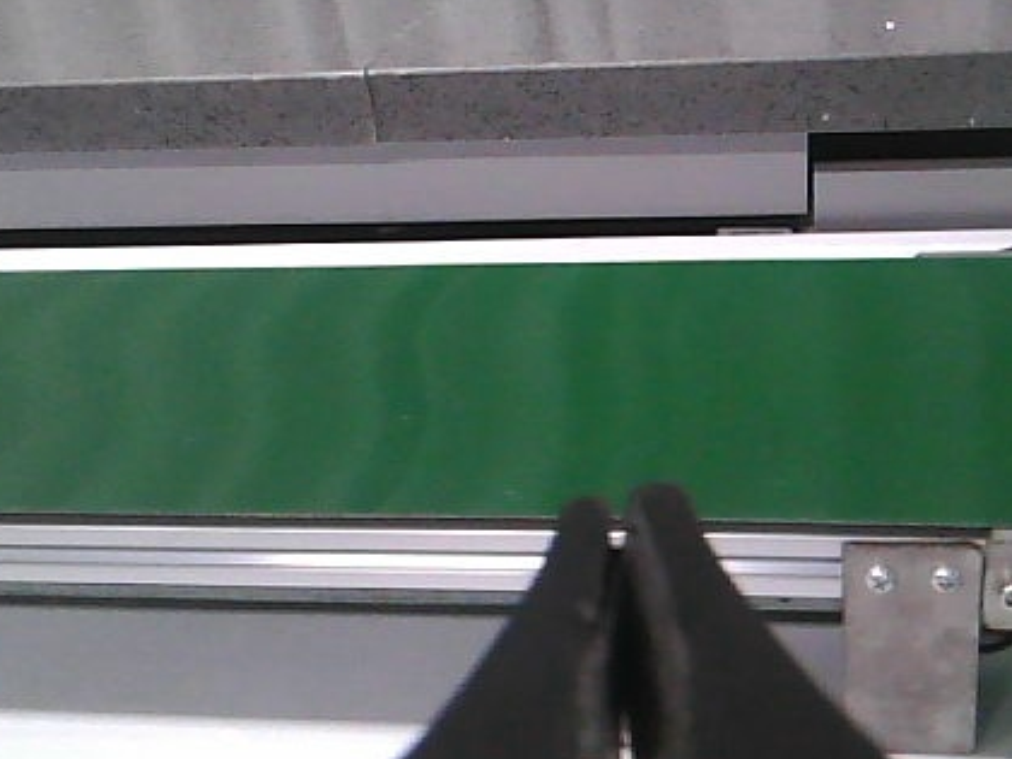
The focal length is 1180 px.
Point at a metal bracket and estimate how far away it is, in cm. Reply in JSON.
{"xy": [912, 589], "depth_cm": 28.7}
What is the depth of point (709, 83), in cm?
56.9
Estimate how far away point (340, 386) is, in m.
0.368
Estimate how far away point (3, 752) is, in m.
0.337
